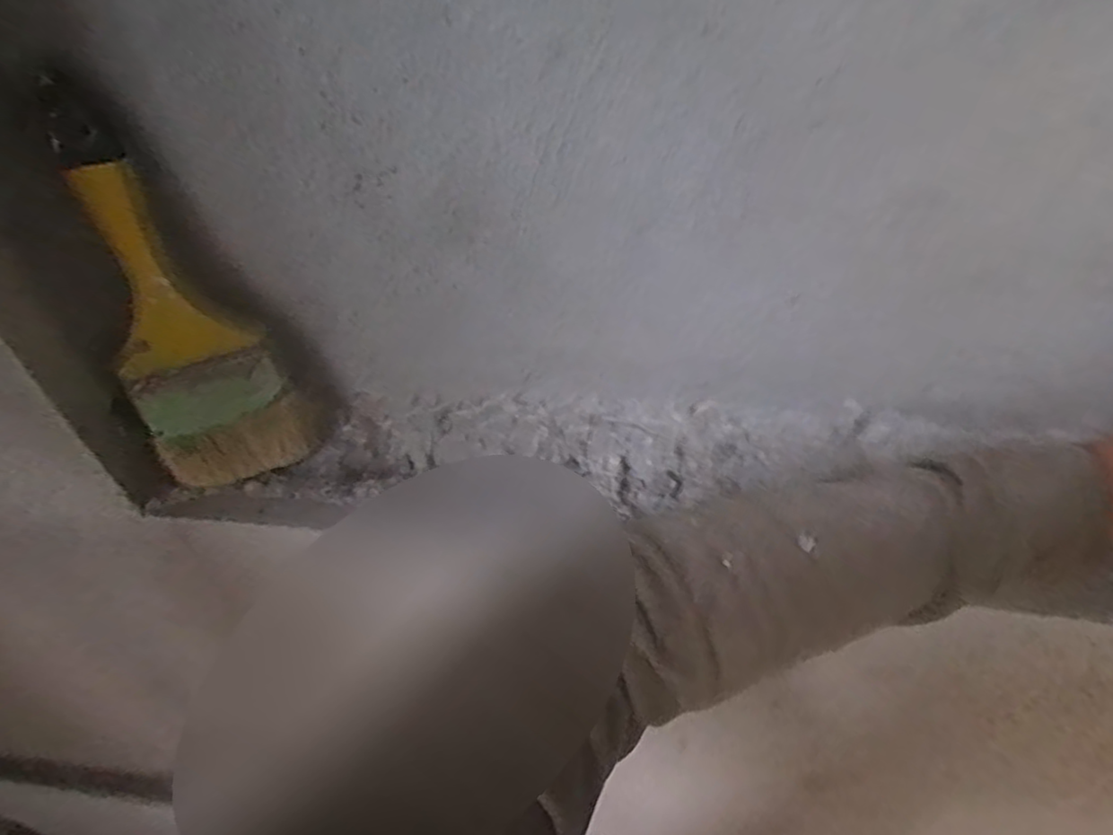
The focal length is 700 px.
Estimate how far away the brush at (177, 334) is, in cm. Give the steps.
Edge pixels: (37, 84), (317, 449)
Real size parallel to the image plane ≈ 23.1 cm
Size in pixels = √((317 − 37)² + (449 − 84)²) = 460 px
Depth = focal length × real size ÷ size in pixels = 700 × 23.1 ÷ 460 = 35.2 cm
